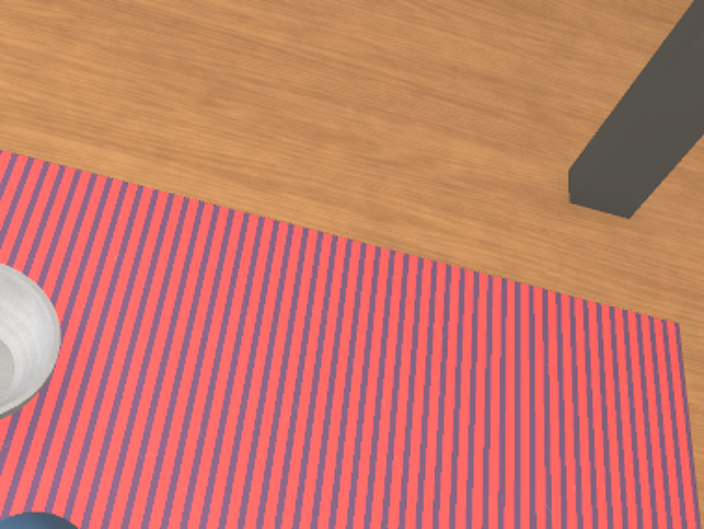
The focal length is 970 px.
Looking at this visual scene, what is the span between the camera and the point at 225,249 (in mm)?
565

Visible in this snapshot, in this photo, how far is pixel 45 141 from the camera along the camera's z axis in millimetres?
1549

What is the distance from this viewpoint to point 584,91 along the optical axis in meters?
2.00

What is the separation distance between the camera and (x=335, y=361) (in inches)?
21.40

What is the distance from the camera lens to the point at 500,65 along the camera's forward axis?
6.470 feet

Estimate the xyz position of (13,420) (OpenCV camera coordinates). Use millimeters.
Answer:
(-168, 77, 471)

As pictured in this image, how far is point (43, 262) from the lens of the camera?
0.53m

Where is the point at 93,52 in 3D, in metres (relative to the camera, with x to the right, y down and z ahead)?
(-0.450, -0.368, 1.684)

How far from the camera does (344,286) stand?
574 millimetres

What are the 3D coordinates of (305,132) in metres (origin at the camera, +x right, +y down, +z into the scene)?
(-0.083, -0.233, 1.721)

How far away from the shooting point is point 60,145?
1.55m

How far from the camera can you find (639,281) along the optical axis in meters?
1.75
